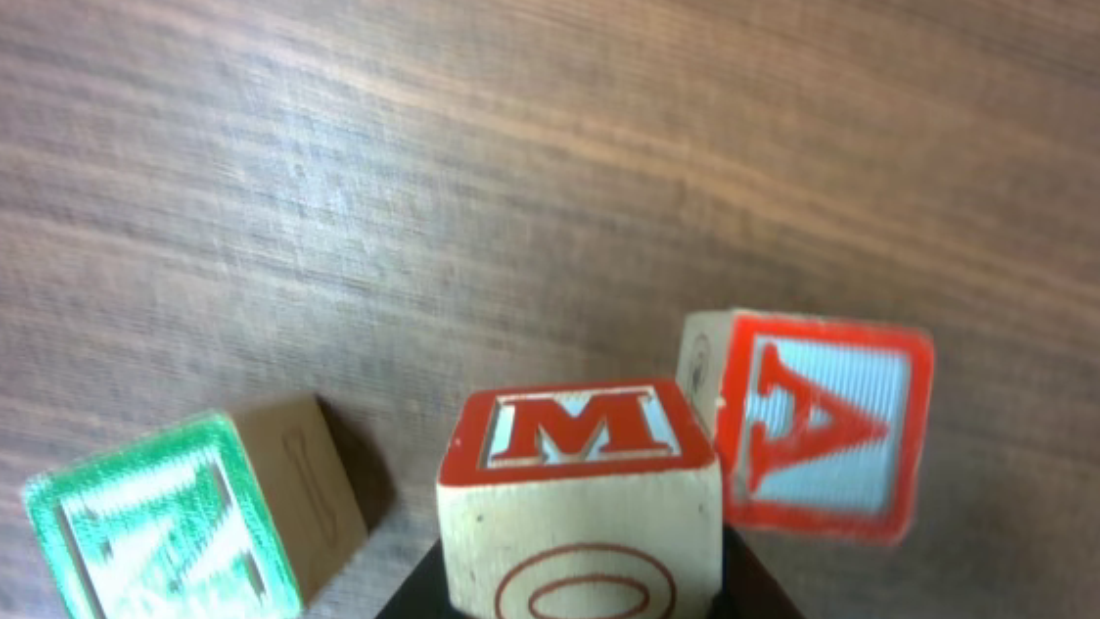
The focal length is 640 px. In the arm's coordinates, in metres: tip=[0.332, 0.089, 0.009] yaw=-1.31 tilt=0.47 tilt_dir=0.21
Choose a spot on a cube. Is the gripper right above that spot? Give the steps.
Cube: at (200, 527)
Going straight down, the gripper lands at: (583, 561)
Offset right in the picture ~ -0.051 m
Offset up in the picture ~ 0.007 m
Picture right, in the arm's axes = (cos(yaw), sin(yaw)) = (cos(-1.31), sin(-1.31)) = (0.258, -0.966)
Picture up, in the arm's axes = (-sin(yaw), cos(yaw)) = (0.966, 0.258)
Move = offset right * picture right + offset up * picture up = -0.051 * (0.258, -0.966) + 0.007 * (0.966, 0.258) = (-0.006, 0.051) m
Target = tip + move = (0.332, 0.089) + (-0.006, 0.051) = (0.326, 0.140) m
Distance to move = sqrt((-0.006)**2 + 0.051**2) = 0.051 m
Lined up (within 0.02 m)? 0.051 >= 0.02, so no
